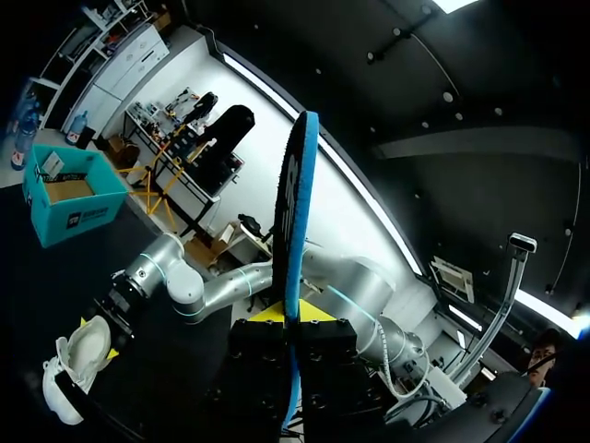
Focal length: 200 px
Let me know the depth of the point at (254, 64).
The camera is 231 centimetres from the point at (254, 64).

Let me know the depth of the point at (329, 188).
The camera is 335 centimetres from the point at (329, 188).

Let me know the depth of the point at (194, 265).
The camera is 90 centimetres from the point at (194, 265).

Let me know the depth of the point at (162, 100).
The camera is 233 centimetres from the point at (162, 100).

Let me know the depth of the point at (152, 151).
The camera is 251 centimetres from the point at (152, 151).

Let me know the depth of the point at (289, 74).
The camera is 247 centimetres from the point at (289, 74).

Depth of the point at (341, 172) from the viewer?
334 centimetres.

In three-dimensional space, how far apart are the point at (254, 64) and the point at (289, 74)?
About 61 centimetres apart.

